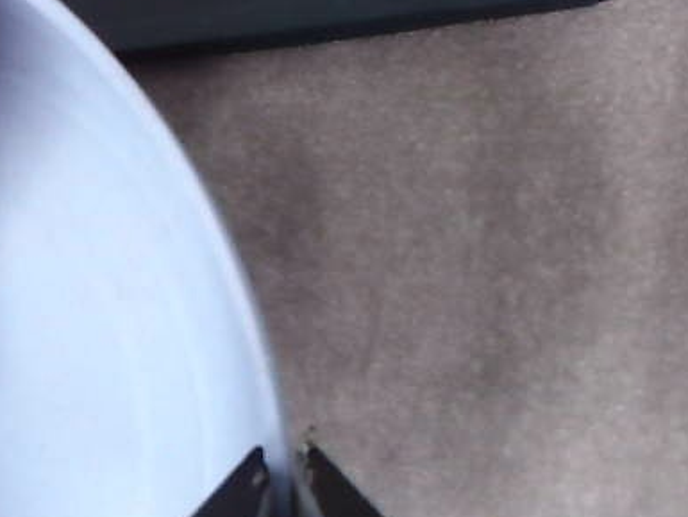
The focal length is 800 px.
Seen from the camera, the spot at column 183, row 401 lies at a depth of 16.0 centimeters.
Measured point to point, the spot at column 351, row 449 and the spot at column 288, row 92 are 11.8 centimeters apart.
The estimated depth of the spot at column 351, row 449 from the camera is 24.5 centimeters.
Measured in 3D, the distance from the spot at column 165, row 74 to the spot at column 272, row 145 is 5.2 centimeters.
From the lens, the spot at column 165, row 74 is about 28.8 centimeters away.
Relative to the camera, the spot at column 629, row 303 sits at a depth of 22.6 centimeters.
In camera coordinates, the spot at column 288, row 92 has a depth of 27.0 centimeters.
